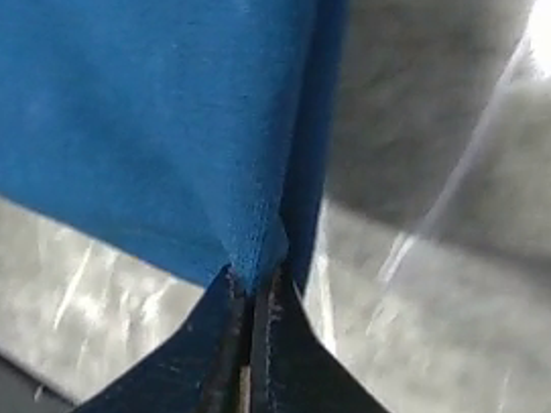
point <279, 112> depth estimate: 15.1 centimetres
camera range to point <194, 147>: 16.9 centimetres
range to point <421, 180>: 16.3 centimetres
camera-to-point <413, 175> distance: 16.4 centimetres
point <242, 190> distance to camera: 15.3 centimetres
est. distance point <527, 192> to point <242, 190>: 5.3 centimetres
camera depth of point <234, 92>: 15.6 centimetres
